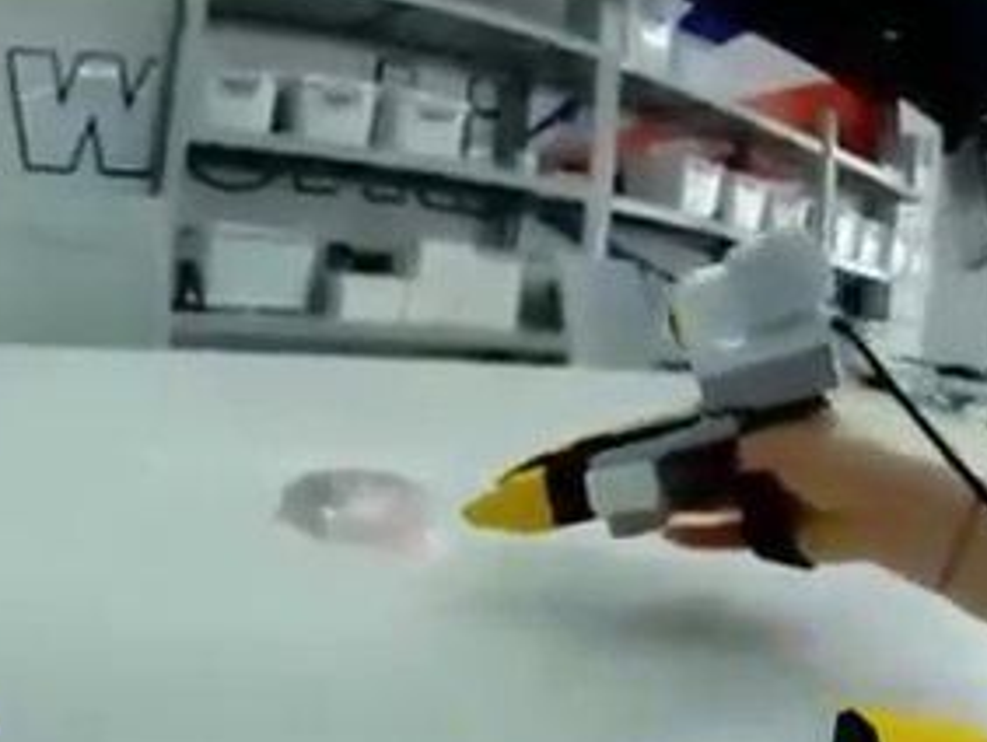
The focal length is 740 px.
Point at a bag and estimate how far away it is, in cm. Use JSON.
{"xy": [351, 505], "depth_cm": 42.4}
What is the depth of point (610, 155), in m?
2.59
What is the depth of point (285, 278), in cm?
250.6
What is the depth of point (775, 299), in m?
0.29
